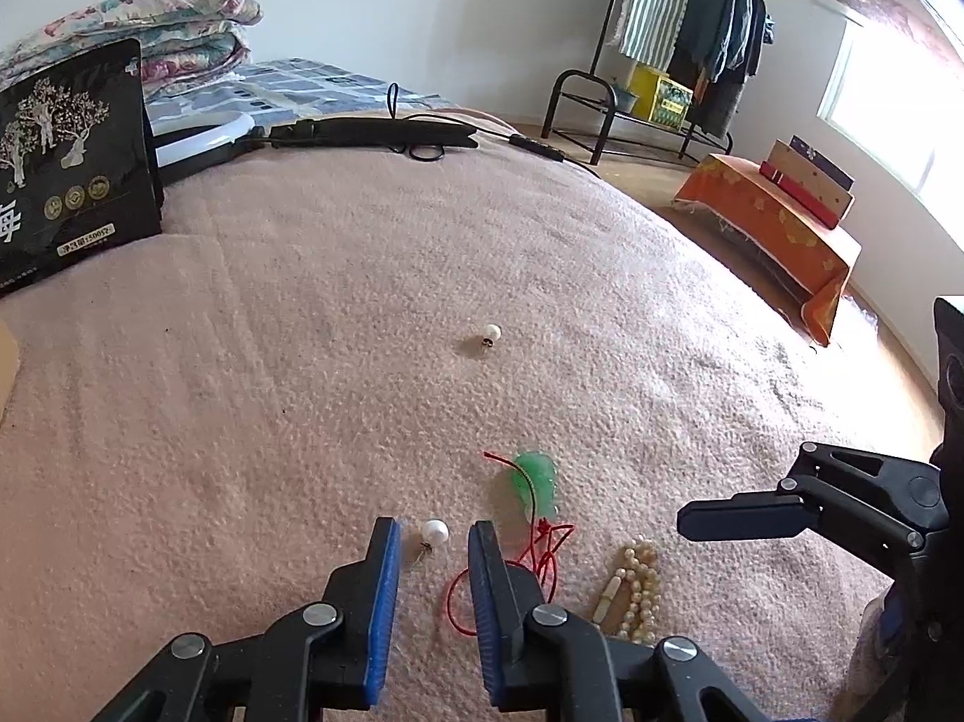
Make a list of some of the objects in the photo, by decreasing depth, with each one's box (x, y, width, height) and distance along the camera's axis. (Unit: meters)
- yellow box: [629, 64, 64, 64]; 1.401 m
- green jade pendant: [510, 451, 46, 71]; 0.162 m
- white pearl earring: [414, 519, 36, 45]; 0.139 m

